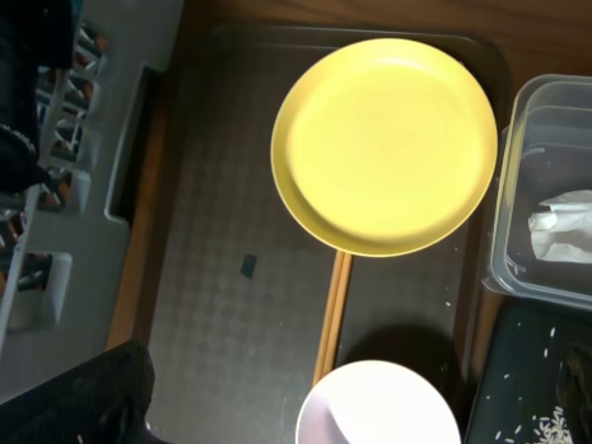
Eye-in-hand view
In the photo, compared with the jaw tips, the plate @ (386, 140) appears higher.
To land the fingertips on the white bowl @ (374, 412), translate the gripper 1.9cm to the right, 20.8cm down and 17.3cm forward.
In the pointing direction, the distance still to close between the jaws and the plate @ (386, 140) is 28.8cm.
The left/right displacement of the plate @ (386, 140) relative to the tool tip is 3.0cm to the right.
